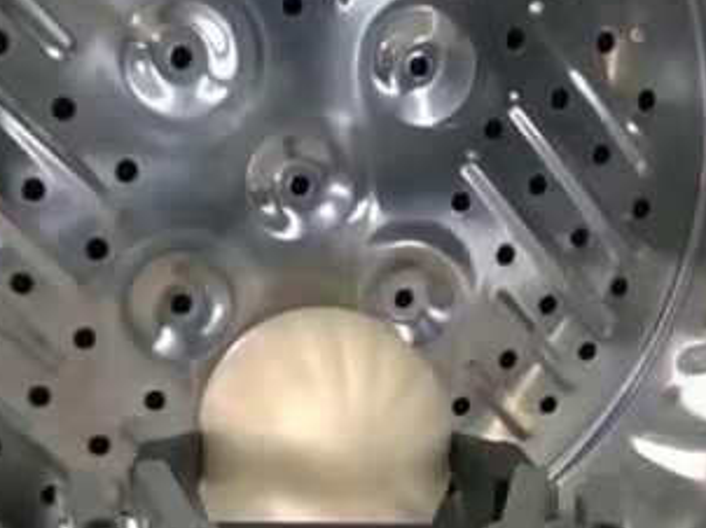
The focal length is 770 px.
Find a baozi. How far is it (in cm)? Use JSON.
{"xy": [314, 417], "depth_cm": 22.2}
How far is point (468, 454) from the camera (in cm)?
21.8
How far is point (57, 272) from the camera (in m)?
0.240
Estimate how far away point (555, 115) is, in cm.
25.2
